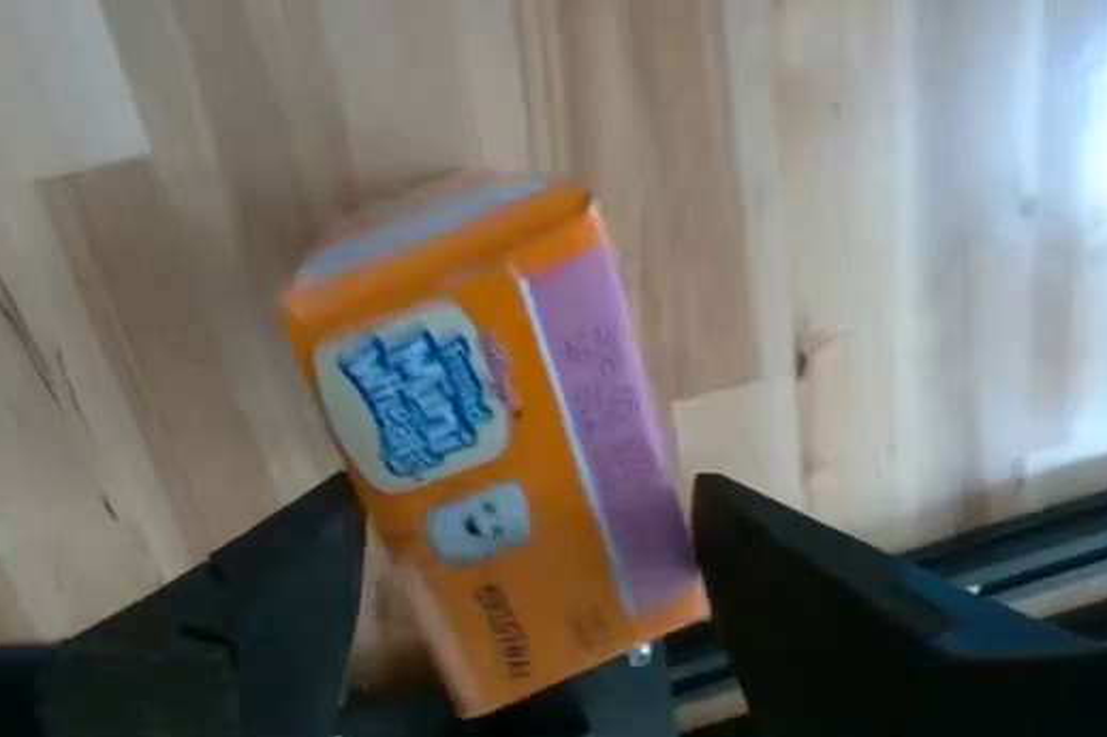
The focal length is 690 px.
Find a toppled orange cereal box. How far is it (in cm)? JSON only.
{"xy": [454, 308], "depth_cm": 8.1}
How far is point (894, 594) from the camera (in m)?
0.067
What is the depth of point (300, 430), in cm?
21.2
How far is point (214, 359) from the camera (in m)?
0.202
